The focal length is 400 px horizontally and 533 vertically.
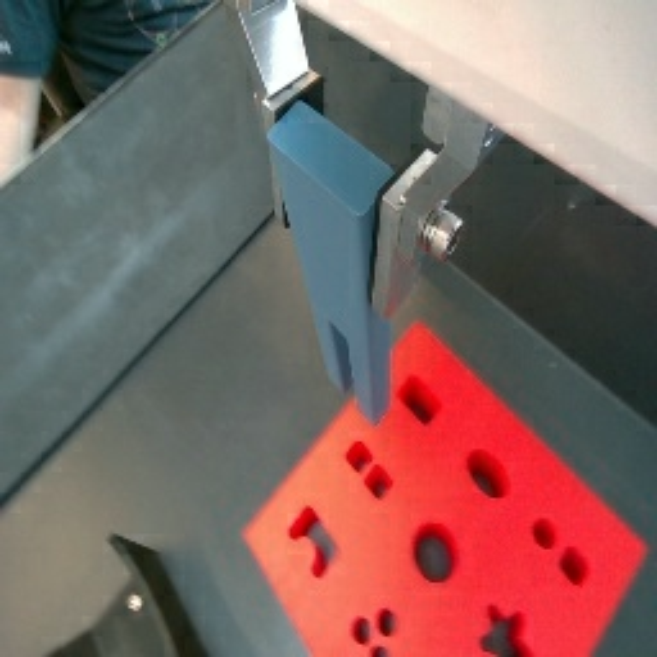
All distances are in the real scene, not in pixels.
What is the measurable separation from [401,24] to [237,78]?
52.4 centimetres

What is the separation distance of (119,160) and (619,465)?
1.976ft

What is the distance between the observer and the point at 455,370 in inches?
15.05

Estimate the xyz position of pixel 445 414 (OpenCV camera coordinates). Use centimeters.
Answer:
(11.4, 6.0, 36.8)

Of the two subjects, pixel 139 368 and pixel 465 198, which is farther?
pixel 139 368

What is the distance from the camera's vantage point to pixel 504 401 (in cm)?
41.3

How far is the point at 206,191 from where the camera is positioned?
0.534 metres

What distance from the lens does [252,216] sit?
0.557 meters

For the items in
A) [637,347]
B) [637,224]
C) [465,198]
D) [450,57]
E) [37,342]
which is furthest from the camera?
[37,342]

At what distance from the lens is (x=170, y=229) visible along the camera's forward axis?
0.519 m

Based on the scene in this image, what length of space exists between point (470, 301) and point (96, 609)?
468 mm

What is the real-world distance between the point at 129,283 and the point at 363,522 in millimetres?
361

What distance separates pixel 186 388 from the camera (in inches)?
18.92

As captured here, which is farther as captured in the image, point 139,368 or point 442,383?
point 139,368

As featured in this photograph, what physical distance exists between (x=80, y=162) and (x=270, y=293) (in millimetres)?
257

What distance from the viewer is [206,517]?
41.6 cm

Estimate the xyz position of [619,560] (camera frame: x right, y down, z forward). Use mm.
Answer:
(227, 133, 302)

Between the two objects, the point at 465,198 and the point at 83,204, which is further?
the point at 83,204

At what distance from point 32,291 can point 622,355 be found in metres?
0.624

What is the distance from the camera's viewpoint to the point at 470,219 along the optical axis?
431 mm

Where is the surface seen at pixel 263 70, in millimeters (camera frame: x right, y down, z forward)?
(-17, -58, 120)

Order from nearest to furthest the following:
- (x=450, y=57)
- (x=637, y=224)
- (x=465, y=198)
(x=450, y=57), (x=637, y=224), (x=465, y=198)

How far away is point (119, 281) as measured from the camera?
1.632ft
